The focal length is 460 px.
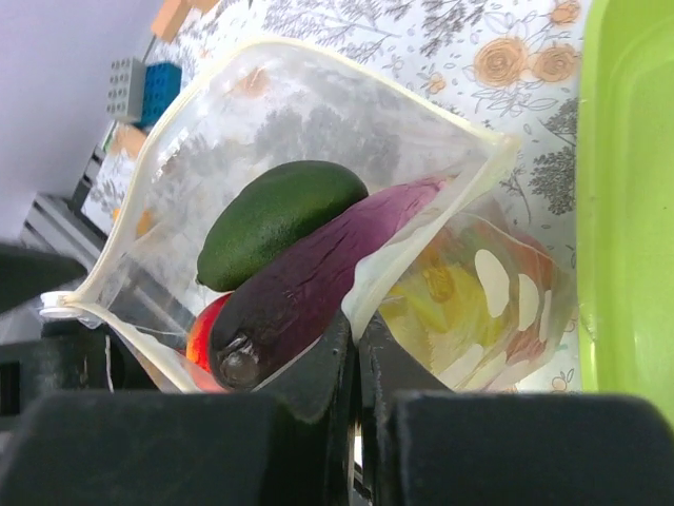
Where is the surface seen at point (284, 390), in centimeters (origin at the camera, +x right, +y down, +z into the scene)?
(-0.9, 2.4, 7.9)

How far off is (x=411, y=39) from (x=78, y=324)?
0.360 meters

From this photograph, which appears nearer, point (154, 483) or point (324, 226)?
point (154, 483)

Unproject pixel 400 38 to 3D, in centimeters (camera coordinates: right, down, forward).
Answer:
(5.5, -18.4, 39.0)

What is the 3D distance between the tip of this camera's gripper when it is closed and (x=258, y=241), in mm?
44

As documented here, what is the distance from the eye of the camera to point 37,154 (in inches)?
23.17

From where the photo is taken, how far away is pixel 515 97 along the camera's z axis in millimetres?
340

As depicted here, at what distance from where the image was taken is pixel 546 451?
0.030 meters

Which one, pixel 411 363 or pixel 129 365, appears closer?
pixel 411 363

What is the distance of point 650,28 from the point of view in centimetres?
28.8

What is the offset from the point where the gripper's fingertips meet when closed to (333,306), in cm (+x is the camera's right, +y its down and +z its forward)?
(-0.8, -0.2, 0.2)

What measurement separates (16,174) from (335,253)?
0.593 m

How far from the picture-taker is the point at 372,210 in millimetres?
160

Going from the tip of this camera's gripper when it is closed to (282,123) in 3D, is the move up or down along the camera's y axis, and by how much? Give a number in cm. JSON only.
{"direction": "up", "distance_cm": 7.7}

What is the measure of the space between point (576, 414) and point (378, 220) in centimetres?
12.7

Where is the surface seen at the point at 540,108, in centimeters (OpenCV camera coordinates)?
(15.2, -10.8, 33.1)

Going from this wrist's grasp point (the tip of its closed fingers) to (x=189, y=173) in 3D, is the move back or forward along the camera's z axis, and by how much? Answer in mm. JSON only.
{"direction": "forward", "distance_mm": 56}

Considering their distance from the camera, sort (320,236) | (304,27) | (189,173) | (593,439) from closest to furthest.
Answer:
1. (593,439)
2. (320,236)
3. (189,173)
4. (304,27)

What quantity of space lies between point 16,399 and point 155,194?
0.862 ft

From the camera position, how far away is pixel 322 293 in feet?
0.491

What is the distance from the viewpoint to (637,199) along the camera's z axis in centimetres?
29.4

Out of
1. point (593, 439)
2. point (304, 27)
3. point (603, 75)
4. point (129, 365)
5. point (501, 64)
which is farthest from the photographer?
point (304, 27)

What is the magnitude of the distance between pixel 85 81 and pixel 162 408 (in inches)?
26.24

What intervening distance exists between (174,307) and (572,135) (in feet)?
0.944

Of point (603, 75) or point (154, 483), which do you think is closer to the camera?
point (154, 483)

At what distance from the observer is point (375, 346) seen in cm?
10.2

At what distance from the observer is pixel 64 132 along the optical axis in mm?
597
